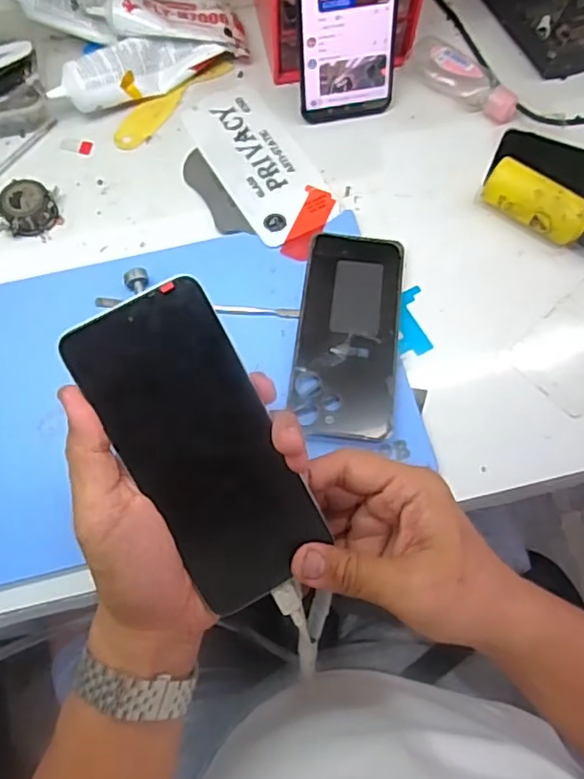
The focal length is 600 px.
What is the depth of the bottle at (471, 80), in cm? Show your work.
Edges: (414, 50), (517, 106)
Real size parallel to the image plane ~ 10.0 cm
Size in the image = sqrt((517 - 414)**2 + (106 - 50)**2) = 117 px
Distance from the camera = focal length * real size / size in the image = 600 * 10.0 / 117 = 51.3 cm
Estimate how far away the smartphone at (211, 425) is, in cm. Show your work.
Edges: (121, 304), (273, 590)
Real size parallel to the image plane ~ 16.5 cm
Size in the image = sqrt((273 - 121)**2 + (590 - 304)**2) = 324 px
Distance from the camera = focal length * real size / size in the image = 600 * 16.5 / 324 = 30.6 cm
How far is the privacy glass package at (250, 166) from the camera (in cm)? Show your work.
Edges: (212, 93), (308, 232)
Real size parallel to the image plane ~ 13.9 cm
Size in the image = sqrt((308 - 212)**2 + (232 - 93)**2) = 169 px
Distance from the camera = focal length * real size / size in the image = 600 * 13.9 / 169 = 49.3 cm
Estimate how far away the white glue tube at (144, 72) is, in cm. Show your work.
Edges: (48, 98), (230, 50)
Real size parallel to the image plane ~ 15.9 cm
Size in the image = sqrt((230 - 48)**2 + (98 - 50)**2) = 188 px
Distance from the camera = focal length * real size / size in the image = 600 * 15.9 / 188 = 50.7 cm
